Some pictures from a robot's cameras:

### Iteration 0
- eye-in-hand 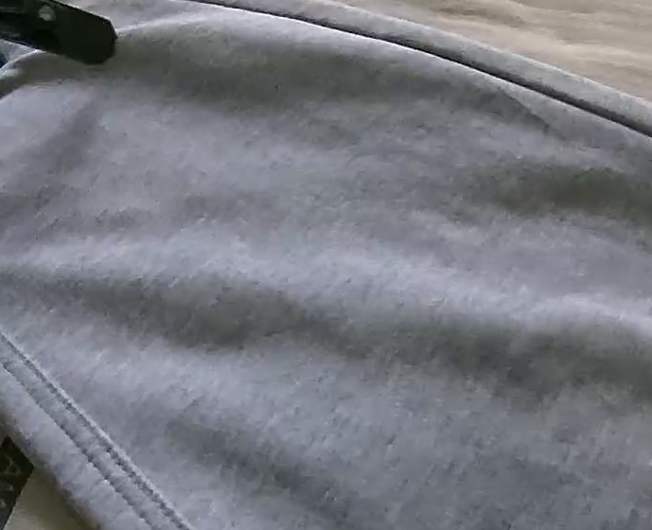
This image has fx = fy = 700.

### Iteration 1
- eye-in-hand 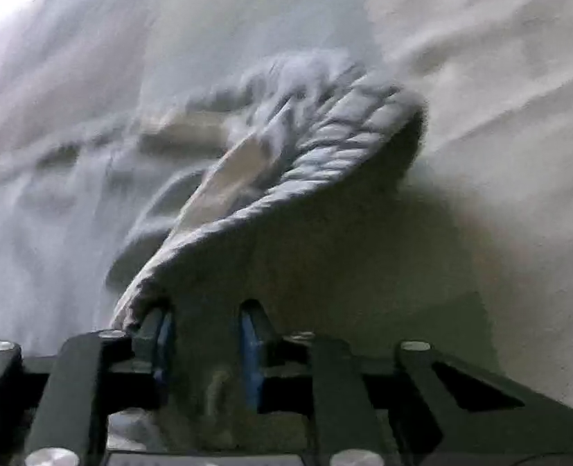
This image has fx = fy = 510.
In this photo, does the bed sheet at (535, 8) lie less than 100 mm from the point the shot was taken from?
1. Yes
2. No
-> 2. No
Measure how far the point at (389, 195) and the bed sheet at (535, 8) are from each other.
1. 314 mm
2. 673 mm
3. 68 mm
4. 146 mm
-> 4. 146 mm
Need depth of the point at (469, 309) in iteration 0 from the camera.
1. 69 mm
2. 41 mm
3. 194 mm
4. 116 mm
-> 3. 194 mm
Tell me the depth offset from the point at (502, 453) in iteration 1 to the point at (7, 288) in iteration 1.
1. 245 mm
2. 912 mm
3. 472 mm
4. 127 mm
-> 1. 245 mm
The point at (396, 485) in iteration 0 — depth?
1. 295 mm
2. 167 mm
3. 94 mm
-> 2. 167 mm
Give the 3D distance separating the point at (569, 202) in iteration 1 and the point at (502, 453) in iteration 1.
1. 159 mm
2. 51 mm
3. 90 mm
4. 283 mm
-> 1. 159 mm
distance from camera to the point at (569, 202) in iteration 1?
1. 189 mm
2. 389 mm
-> 1. 189 mm
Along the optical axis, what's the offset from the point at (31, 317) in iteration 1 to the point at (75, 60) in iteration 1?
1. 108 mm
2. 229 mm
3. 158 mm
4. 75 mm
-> 3. 158 mm
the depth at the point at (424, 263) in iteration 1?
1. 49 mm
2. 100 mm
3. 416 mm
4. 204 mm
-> 4. 204 mm
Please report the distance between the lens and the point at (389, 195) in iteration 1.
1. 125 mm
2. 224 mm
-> 2. 224 mm
